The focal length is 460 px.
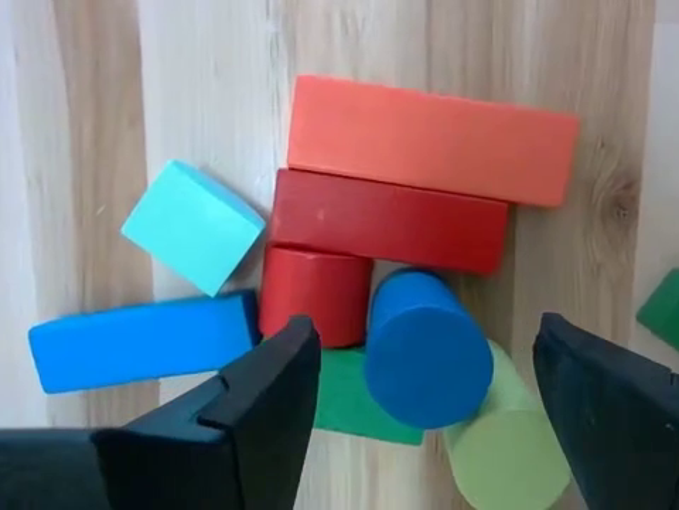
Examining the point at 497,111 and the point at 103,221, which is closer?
the point at 497,111

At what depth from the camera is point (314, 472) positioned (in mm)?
175

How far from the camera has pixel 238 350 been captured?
6.15 inches

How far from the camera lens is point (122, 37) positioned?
164 mm

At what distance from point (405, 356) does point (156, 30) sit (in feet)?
0.455

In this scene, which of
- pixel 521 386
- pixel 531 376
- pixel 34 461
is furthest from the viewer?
pixel 531 376

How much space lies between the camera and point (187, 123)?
0.541ft

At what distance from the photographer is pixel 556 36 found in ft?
0.485

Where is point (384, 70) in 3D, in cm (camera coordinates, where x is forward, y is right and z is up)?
(15.6, 1.6, 6.3)

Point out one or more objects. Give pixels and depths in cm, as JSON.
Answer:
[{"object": "teal block", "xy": [193, 225], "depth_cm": 15.0}, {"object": "blue cylinder", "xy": [420, 347], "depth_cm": 10.6}, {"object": "flat green block", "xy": [350, 404], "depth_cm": 15.5}, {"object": "pale green cylinder", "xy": [514, 454], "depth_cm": 10.6}, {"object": "red cylinder", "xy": [316, 289], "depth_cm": 14.9}, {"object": "blue bar", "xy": [139, 340], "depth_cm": 16.1}]

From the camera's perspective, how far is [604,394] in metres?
0.072

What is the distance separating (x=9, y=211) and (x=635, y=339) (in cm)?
23.1

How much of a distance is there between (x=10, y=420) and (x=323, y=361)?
0.126 meters

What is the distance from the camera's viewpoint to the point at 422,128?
0.142 meters

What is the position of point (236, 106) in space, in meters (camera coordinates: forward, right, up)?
(0.162, -0.035, 0.051)

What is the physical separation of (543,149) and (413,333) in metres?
0.077

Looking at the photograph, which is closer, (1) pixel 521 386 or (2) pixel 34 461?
(2) pixel 34 461

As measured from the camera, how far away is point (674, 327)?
142 millimetres
